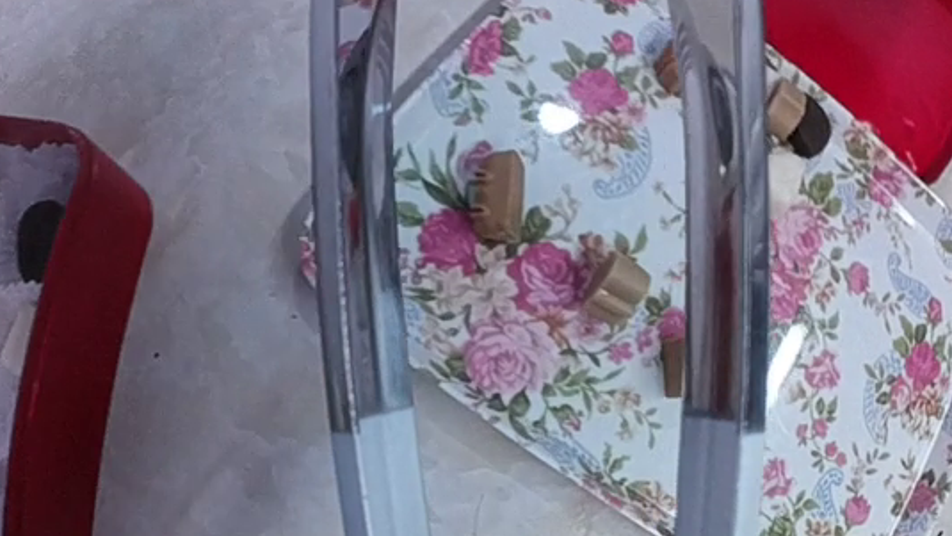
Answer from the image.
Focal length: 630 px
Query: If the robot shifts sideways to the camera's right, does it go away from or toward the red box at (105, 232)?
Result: away from
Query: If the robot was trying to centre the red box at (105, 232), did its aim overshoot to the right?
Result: yes
